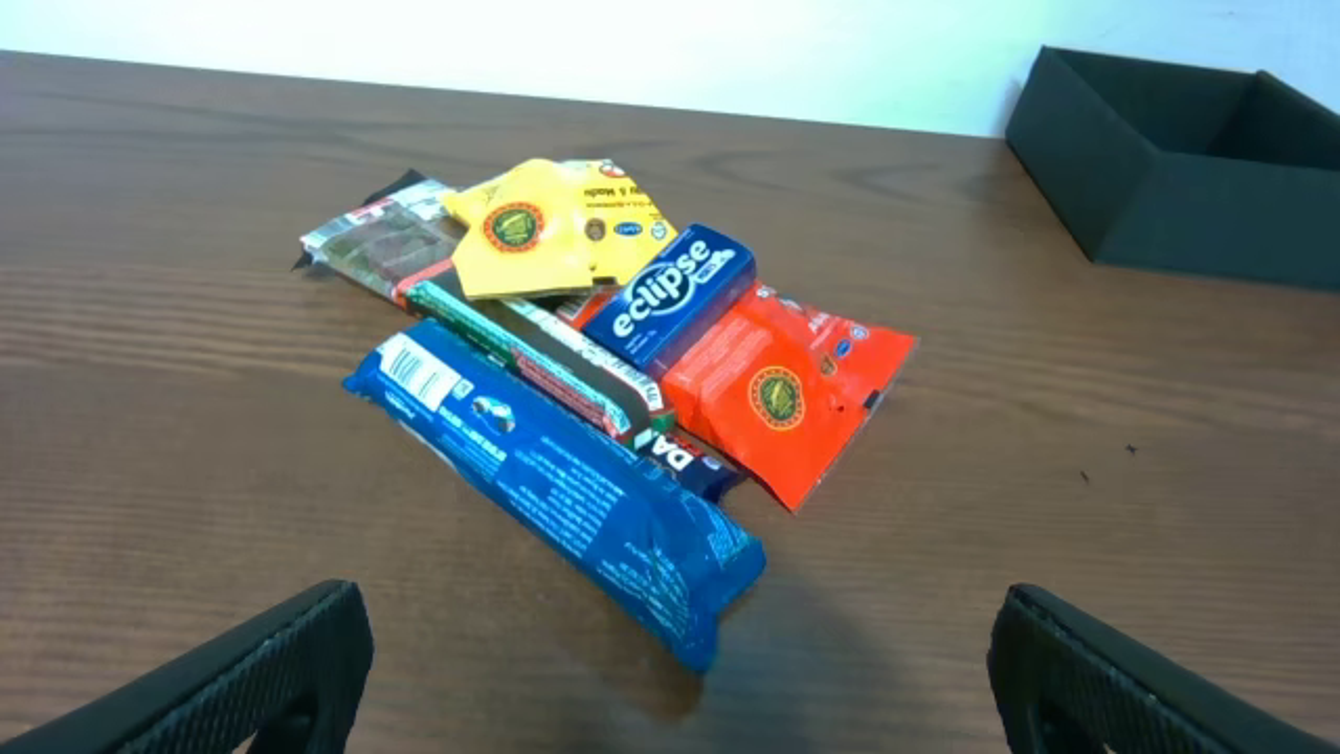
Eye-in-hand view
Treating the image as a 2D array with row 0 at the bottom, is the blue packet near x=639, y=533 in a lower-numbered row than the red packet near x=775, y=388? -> yes
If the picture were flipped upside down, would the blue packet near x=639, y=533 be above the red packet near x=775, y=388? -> yes
